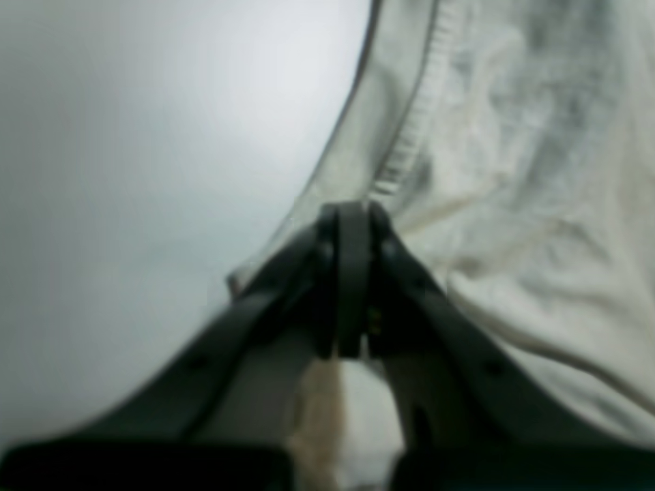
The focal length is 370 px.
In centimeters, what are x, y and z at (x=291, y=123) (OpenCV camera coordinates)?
(-1.1, -3.9, 11.8)

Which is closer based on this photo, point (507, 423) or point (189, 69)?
point (507, 423)

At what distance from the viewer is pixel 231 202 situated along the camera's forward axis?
0.114 m

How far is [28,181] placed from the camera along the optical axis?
0.101 m

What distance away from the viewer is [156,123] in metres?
0.108

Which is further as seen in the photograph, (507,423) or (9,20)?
(9,20)

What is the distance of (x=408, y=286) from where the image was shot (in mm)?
84

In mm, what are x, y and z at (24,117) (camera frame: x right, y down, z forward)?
(-79, -34, 100)

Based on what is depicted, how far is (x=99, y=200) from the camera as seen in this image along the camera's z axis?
0.105 m

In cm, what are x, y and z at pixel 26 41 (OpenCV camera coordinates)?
(-7.9, -5.3, 10.0)

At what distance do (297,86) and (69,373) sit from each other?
0.107 m

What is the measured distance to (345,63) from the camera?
0.123 m

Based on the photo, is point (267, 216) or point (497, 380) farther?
point (267, 216)

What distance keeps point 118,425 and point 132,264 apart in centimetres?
6.4

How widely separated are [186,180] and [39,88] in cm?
4.3

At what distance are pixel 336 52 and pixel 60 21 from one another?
7.7 centimetres

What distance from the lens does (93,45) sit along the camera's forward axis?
10.4cm

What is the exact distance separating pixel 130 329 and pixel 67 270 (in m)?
0.023

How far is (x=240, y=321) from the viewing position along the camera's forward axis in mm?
74

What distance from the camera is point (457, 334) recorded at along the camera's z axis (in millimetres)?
70
